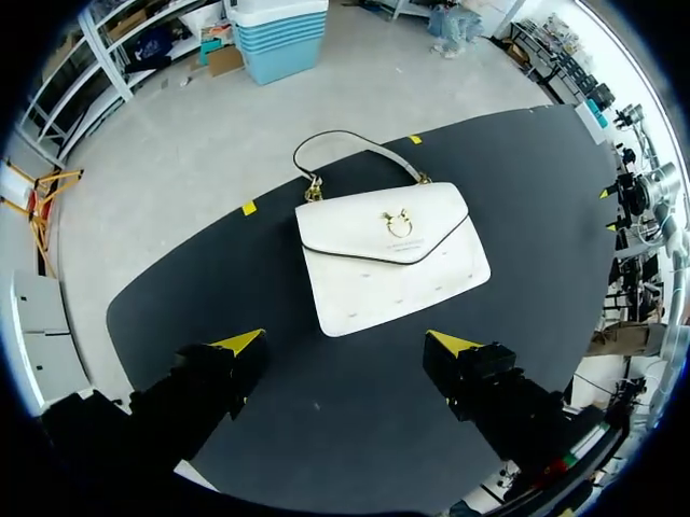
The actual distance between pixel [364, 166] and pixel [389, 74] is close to 169 centimetres.
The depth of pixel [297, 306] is 26 centimetres.
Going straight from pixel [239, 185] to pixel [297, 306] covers 99 centimetres.
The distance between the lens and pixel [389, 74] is 134 centimetres.
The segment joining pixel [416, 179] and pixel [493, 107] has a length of 216 centimetres.
